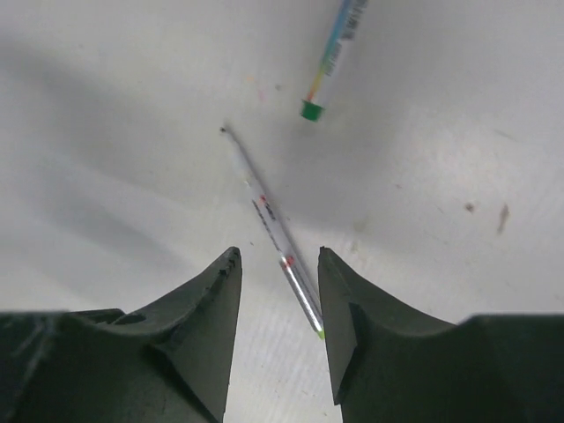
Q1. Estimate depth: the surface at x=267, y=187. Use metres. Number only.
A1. 0.19

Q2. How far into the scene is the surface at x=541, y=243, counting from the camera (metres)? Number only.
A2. 0.16

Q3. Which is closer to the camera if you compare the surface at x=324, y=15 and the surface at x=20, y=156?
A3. surface at x=324, y=15

